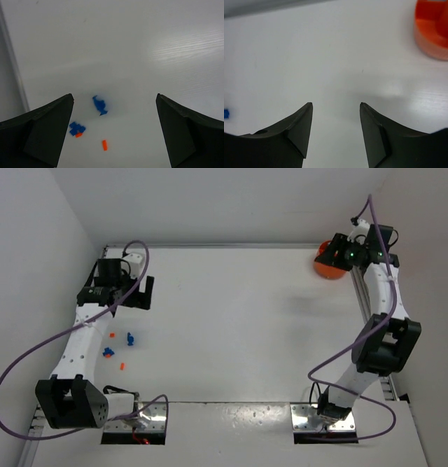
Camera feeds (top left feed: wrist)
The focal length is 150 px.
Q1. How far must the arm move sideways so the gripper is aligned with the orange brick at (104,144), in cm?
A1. About 3.3 cm left, I think.

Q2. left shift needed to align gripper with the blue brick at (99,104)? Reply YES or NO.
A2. YES

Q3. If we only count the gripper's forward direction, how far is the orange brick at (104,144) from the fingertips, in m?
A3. Around 0.028 m to go.

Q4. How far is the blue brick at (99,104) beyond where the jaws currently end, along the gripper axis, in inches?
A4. Estimated 3.7 in.

